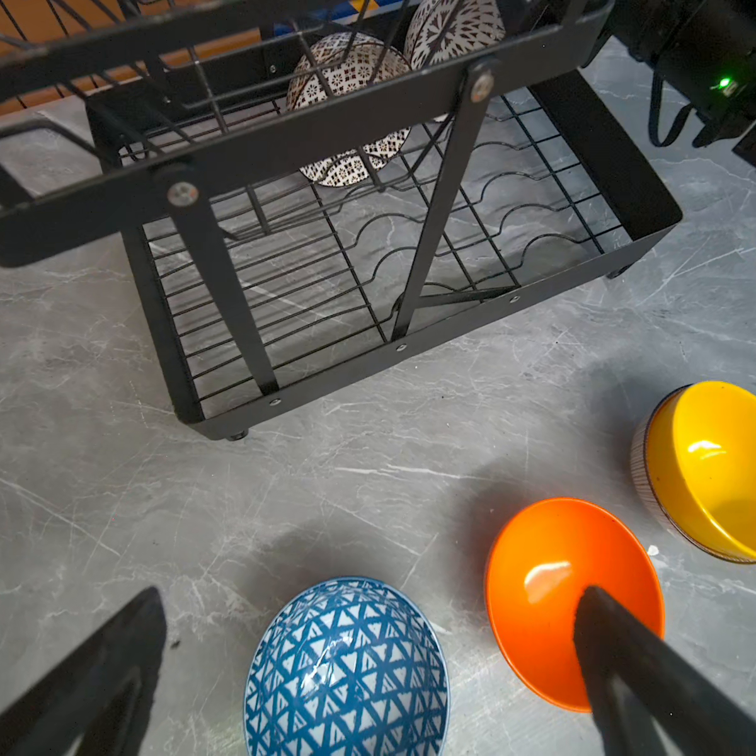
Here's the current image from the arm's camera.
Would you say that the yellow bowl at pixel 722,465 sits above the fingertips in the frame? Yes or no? Yes
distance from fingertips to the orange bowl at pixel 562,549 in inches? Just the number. 9.9
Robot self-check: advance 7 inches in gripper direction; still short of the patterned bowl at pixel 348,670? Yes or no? No
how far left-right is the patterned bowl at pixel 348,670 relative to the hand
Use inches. left by 0.7
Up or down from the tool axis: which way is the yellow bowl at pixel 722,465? down
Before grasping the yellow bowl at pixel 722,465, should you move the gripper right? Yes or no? Yes
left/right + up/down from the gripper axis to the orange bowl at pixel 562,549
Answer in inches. right by 5.2 / down by 6.0
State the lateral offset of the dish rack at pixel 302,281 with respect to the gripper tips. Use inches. left by 2.6
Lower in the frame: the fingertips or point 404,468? The fingertips
